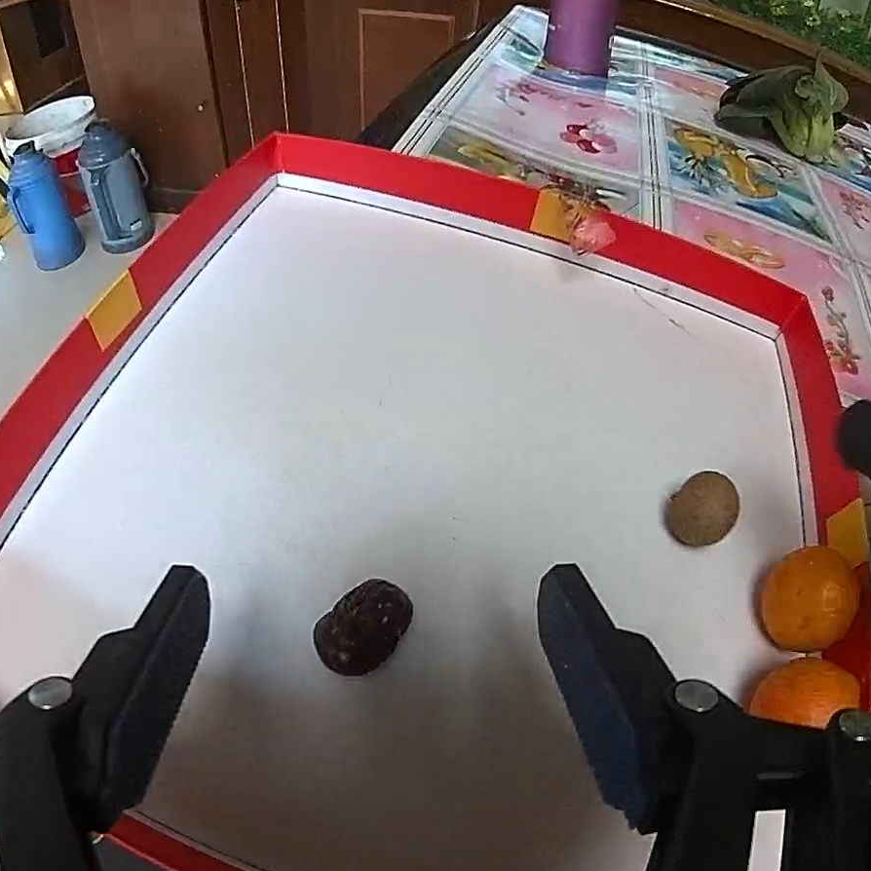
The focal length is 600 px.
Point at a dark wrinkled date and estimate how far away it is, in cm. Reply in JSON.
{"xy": [363, 627], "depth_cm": 14.0}
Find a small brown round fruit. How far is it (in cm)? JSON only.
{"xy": [704, 510], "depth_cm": 15.8}
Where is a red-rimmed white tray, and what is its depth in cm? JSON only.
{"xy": [363, 364], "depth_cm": 20.6}
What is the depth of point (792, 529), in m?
0.171
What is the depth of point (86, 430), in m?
0.183
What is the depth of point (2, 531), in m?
0.156
